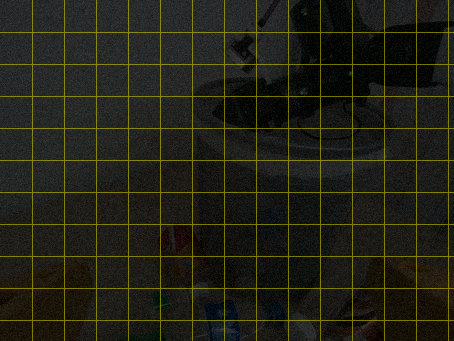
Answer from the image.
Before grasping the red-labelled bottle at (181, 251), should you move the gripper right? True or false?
false

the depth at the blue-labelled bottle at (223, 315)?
~35.4 centimeters

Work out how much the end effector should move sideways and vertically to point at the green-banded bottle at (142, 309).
10.6 centimeters to the left; 24.3 centimeters down

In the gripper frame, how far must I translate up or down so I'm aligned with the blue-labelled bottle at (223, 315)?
25.3 centimeters down

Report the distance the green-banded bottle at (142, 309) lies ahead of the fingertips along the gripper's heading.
~16.6 centimeters

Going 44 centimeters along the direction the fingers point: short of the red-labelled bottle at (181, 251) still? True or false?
false

